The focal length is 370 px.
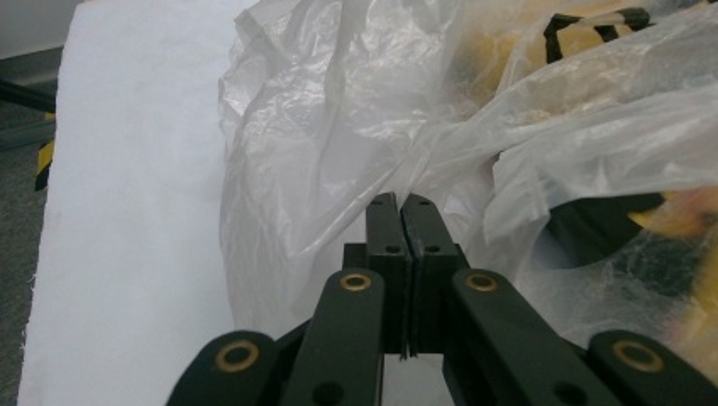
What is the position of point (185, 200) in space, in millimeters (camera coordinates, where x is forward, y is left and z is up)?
(174, 83, 1)

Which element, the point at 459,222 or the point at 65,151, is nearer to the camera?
the point at 459,222

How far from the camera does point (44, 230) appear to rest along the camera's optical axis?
0.17 m

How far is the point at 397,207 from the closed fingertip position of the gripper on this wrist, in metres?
0.008

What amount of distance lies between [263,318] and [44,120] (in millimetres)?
1397

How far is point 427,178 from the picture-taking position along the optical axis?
14.1 cm

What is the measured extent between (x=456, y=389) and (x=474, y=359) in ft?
0.04

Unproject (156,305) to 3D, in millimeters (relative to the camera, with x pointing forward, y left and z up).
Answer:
(146, 81, -41)

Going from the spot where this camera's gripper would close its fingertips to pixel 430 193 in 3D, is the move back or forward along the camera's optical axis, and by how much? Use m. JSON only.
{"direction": "forward", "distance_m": 0.026}

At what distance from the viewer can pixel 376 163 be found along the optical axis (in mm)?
144

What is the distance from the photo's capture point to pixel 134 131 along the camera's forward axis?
20.1 cm

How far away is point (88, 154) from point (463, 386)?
0.696 feet

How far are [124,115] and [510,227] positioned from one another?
0.697 feet

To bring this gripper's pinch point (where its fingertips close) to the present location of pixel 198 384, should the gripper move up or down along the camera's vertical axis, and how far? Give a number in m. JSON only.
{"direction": "down", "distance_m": 0.018}

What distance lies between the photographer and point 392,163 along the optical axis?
5.65 inches

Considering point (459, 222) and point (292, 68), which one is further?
point (292, 68)

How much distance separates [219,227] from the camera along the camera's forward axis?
0.529ft

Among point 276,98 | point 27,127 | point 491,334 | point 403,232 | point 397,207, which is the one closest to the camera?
point 491,334

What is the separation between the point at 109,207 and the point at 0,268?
1.05 m

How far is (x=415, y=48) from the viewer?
17.2 cm

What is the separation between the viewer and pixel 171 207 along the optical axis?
17.2cm

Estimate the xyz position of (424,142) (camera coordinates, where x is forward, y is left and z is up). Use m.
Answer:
(0.151, -0.027, 0.025)

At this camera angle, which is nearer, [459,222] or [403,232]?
[403,232]

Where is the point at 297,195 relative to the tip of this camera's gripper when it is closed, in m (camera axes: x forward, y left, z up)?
(0.027, 0.033, 0.010)

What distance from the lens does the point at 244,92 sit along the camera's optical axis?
0.585 ft

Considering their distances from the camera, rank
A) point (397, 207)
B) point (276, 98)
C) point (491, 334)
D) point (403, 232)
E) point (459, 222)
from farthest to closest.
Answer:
point (276, 98) → point (459, 222) → point (397, 207) → point (403, 232) → point (491, 334)

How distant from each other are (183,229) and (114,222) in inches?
1.34
